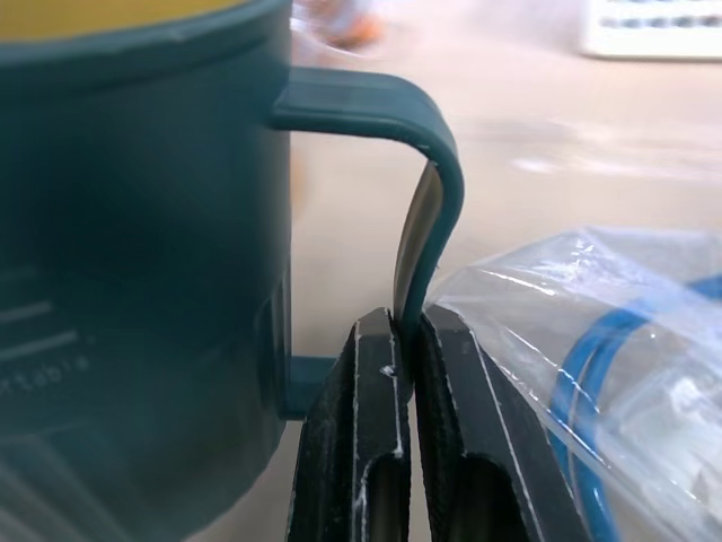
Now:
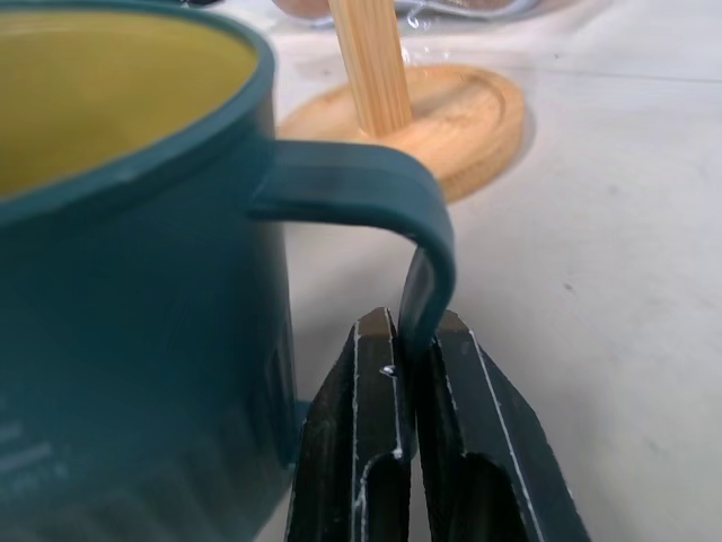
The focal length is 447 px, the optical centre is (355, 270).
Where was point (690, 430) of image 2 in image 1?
hidden
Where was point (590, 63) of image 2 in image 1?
hidden
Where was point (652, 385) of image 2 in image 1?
hidden
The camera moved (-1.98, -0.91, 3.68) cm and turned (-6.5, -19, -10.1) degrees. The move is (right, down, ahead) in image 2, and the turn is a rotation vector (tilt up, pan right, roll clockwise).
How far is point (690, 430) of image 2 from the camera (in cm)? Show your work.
In image 1: hidden, so can't triangulate
Depth ≈ 9.7 cm
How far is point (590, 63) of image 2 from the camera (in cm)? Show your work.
In image 1: hidden, so can't triangulate
Depth ≈ 23.7 cm
